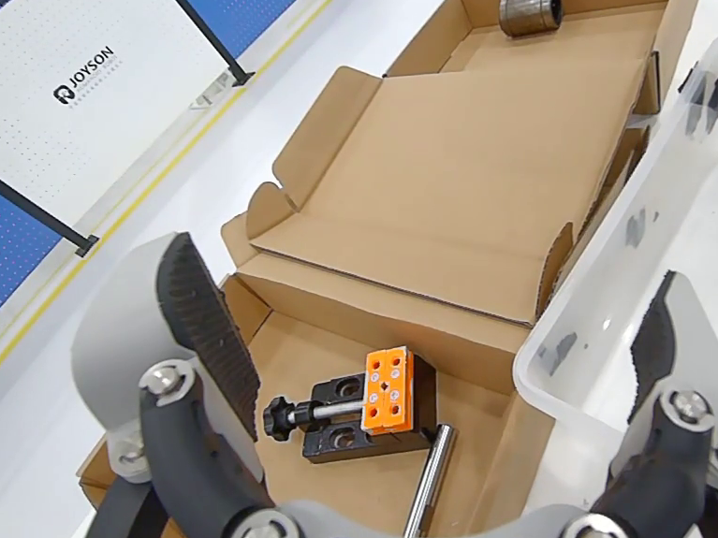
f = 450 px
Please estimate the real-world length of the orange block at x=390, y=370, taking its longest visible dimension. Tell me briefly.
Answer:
The estimated length of the orange block at x=390, y=370 is 5.6 centimetres.
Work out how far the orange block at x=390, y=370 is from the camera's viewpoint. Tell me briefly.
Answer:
The range from the camera to the orange block at x=390, y=370 is 31.4 centimetres.
